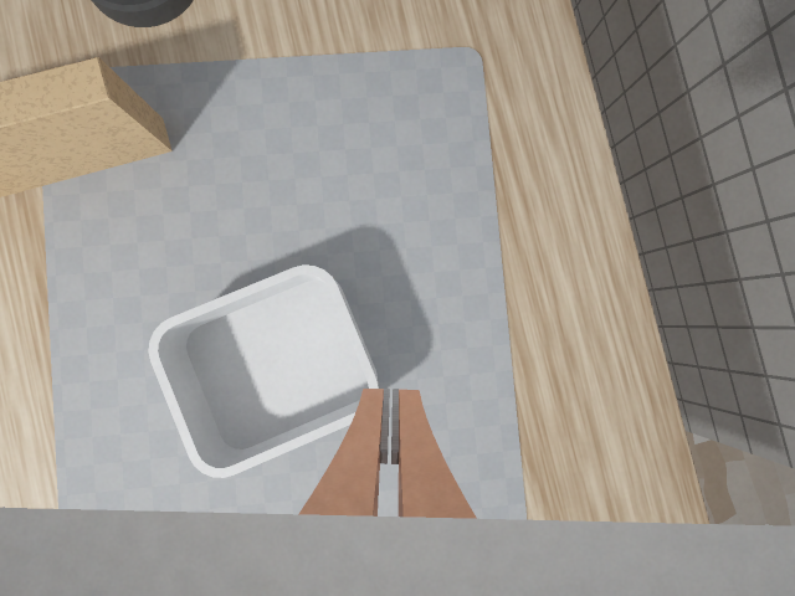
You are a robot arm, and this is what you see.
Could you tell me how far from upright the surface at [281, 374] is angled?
90°
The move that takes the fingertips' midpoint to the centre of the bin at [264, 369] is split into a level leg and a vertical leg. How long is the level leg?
3.0 inches
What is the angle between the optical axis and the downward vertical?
4°
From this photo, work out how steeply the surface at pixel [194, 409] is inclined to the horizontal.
90°
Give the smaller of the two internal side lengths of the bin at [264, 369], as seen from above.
3.8 inches
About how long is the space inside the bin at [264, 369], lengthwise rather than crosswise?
4.6 inches
